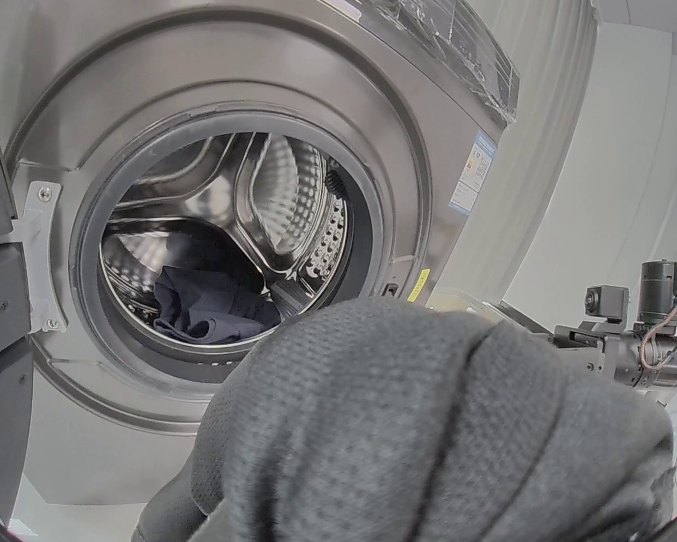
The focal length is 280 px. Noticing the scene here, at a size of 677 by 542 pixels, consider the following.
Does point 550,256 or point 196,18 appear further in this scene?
point 550,256

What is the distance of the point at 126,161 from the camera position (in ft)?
0.519

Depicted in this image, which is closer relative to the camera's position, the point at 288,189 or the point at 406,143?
the point at 406,143

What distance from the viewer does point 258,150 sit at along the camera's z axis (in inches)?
18.63

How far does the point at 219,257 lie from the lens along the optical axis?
52.7 centimetres

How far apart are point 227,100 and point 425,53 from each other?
0.194 m

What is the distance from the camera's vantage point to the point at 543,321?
2050 mm

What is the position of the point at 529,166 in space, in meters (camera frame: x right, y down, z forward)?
(1.247, -0.667, 1.563)

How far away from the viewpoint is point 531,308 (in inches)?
83.88

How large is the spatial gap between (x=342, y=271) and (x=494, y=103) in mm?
301

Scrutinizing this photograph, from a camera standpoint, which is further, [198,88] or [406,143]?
[406,143]

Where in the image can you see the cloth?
(418, 429)

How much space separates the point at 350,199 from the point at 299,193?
29.4 centimetres

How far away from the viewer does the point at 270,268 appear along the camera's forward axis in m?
0.610

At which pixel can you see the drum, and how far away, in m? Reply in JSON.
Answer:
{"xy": [228, 244], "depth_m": 0.527}

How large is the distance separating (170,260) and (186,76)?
0.401 metres

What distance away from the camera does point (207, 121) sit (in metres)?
0.174

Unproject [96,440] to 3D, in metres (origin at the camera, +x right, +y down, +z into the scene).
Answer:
(-0.282, 0.203, 0.236)

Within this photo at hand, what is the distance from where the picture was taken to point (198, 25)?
138mm
